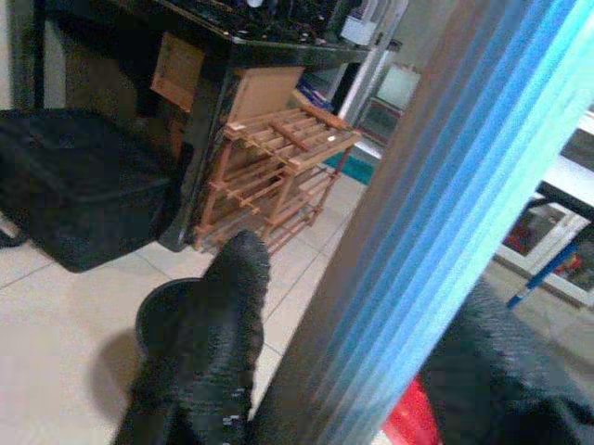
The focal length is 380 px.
Of pixel (242, 258) and pixel (66, 249), the lower depth value goes to pixel (242, 258).
The estimated depth of pixel (5, 165) from the camera is 0.872 m.
Along the camera's viewing axis, pixel (155, 85) is 1.036 m out.
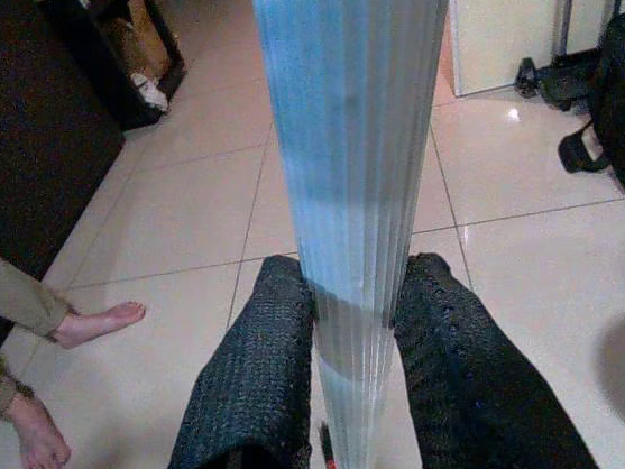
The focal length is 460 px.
Of pixel (529, 155) and pixel (53, 348), the lower depth value goes to pixel (529, 155).
The estimated depth of pixel (616, 84) from the camera is 0.872 m.
Along the camera's viewing axis, pixel (478, 253) is 0.893 m out.
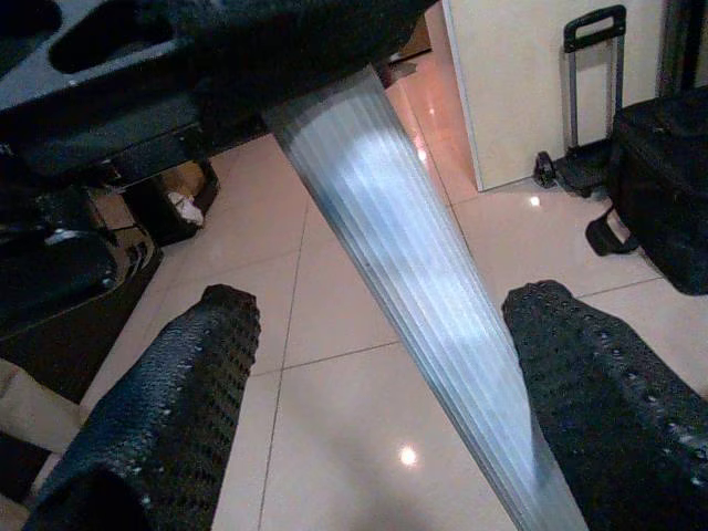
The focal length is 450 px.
Of pixel (272, 451) and pixel (107, 165), the lower depth value goes to pixel (107, 165).
The estimated depth of pixel (166, 133) from the camera is 0.070 m.
Along the camera's viewing axis, pixel (611, 500) is 0.063 m out.
